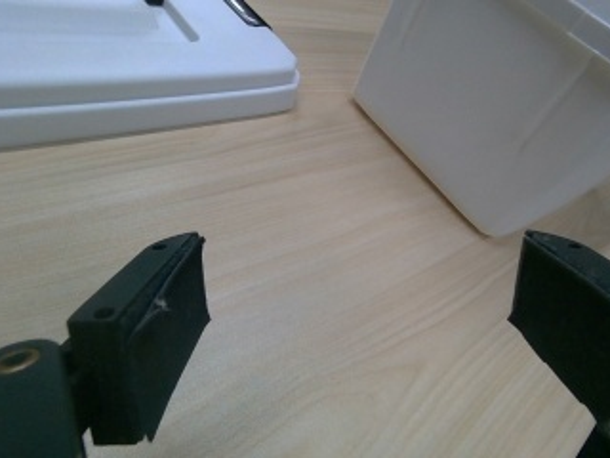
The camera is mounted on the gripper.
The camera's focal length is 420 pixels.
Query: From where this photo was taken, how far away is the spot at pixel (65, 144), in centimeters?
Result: 22.9 centimetres.
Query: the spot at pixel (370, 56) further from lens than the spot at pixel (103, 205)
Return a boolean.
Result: True
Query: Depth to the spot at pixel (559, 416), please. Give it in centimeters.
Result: 20.7 centimetres.
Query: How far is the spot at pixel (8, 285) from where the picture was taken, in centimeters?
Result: 17.2 centimetres.
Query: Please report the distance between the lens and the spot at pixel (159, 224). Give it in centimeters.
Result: 21.3 centimetres.
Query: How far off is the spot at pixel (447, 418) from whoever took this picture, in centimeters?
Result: 18.7 centimetres.
